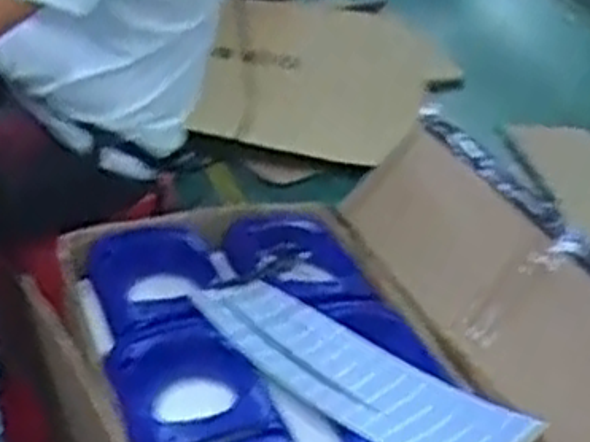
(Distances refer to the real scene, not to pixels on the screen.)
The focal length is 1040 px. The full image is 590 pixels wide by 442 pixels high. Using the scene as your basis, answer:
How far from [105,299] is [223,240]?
0.622 ft

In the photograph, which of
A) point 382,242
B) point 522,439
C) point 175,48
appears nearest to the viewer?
point 522,439

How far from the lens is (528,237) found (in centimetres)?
128.8

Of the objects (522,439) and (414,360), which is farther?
(414,360)

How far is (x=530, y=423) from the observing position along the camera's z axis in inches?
41.47

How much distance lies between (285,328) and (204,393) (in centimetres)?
13.6

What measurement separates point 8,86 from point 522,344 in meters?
0.740

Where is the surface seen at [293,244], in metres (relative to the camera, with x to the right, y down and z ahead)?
(-0.002, 0.031, 1.384)

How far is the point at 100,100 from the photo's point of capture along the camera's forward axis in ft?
4.105

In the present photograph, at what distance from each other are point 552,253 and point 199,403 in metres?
0.455

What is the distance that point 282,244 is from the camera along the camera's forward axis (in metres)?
1.381

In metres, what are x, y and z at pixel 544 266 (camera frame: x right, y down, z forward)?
(0.290, 0.053, 1.205)

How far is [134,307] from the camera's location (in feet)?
4.222

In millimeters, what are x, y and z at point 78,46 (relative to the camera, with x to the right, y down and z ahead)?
(-269, -216, 1287)

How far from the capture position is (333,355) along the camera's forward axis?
46.07 inches

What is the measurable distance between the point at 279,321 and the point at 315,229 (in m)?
0.228

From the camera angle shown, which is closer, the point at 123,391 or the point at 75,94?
the point at 123,391

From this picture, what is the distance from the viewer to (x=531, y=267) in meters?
1.208

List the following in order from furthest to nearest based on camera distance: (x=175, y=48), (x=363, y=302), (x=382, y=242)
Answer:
(x=382, y=242), (x=363, y=302), (x=175, y=48)

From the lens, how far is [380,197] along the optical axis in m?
1.394

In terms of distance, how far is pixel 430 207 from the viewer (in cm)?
136.1

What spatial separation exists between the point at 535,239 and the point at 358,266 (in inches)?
9.56

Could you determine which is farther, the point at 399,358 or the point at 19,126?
the point at 19,126
